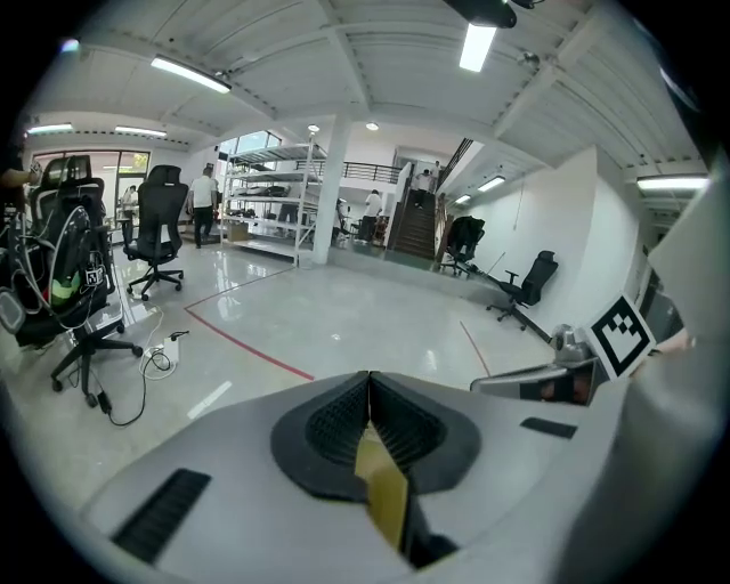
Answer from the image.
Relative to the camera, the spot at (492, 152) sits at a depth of 2.05 meters.
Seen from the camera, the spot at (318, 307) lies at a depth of 1.52 meters.
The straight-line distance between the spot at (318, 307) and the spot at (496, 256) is 4.10 meters.
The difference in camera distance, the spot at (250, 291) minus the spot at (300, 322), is 0.26 meters.
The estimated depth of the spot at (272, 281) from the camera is 1.86 meters.
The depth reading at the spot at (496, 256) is 3.42 meters.
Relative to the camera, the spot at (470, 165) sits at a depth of 2.86 meters.
